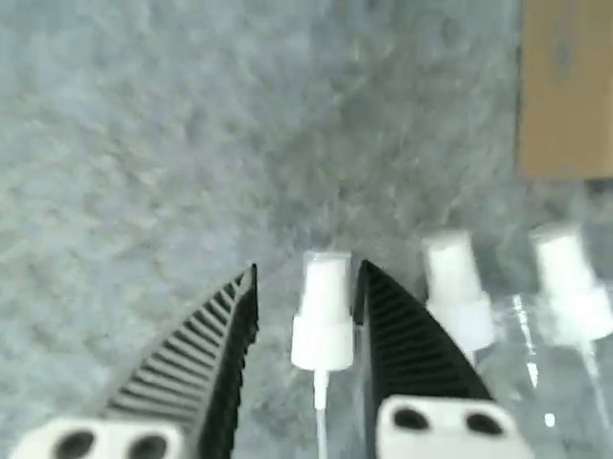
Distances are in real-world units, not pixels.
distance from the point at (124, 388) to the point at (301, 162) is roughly 113 mm
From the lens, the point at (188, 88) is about 175 mm away.
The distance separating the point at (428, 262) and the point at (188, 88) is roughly 119 mm.
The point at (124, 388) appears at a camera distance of 85 mm.
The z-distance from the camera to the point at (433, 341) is 95 mm.
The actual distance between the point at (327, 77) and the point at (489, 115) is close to 67 mm.
